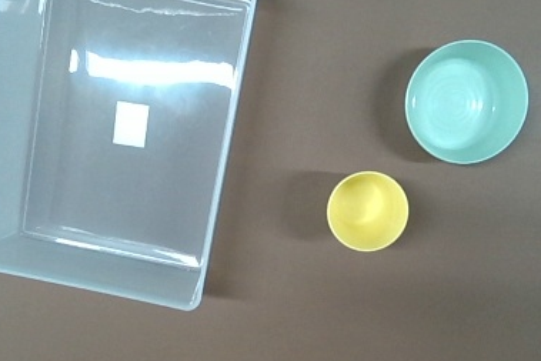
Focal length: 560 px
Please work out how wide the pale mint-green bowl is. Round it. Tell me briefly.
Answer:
Maybe 5 in.
